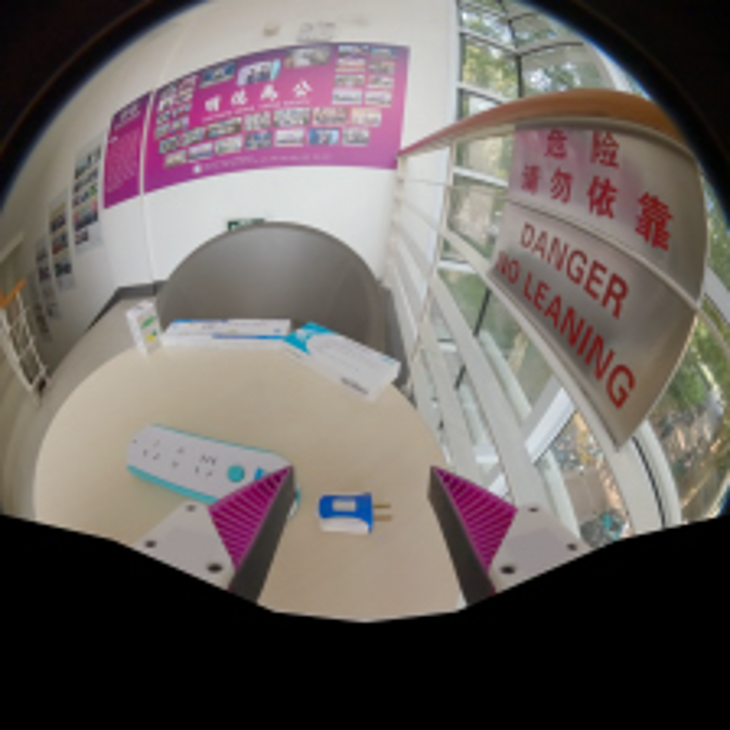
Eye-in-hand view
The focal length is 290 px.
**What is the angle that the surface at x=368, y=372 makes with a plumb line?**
83°

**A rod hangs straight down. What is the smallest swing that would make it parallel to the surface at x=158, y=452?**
89°

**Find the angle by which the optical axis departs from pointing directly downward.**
52°

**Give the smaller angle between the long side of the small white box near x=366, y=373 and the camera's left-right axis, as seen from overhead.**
32°

